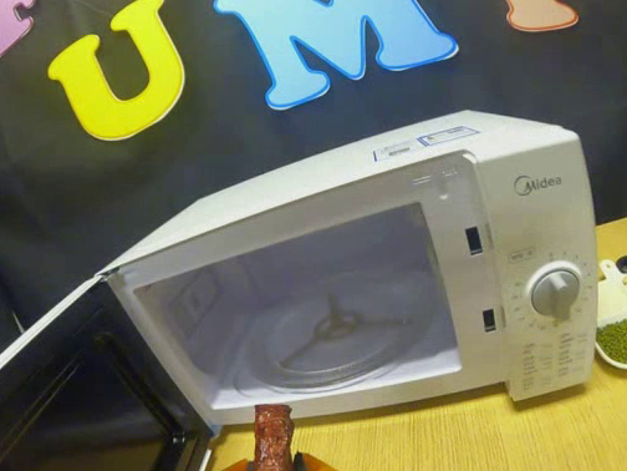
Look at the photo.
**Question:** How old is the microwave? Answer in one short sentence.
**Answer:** I can't tell the microwave's age from the photo.

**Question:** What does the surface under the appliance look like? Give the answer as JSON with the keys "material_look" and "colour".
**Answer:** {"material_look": "wood grain", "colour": "light yellowish brown"}

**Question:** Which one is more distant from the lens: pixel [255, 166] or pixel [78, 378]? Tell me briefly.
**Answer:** As for pixel [255, 166] and pixel [78, 378], the farther away is pixel [255, 166].

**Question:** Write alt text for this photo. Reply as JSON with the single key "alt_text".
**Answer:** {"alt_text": "A tilted view of a white Midea microwave with its door open, in front of a dark backdrop with large colourful letters."}

